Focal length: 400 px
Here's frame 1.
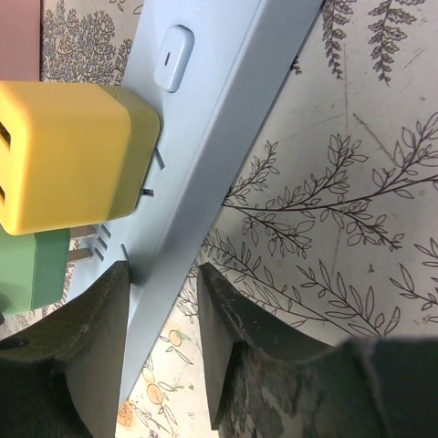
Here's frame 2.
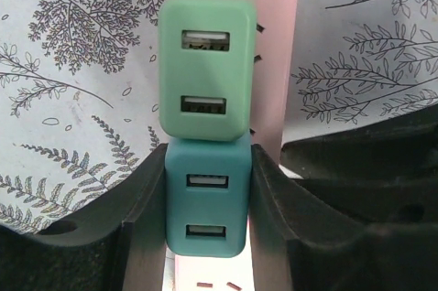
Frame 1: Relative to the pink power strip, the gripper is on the right.
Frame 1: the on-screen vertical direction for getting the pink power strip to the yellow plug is down
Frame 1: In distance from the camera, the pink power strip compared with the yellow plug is farther.
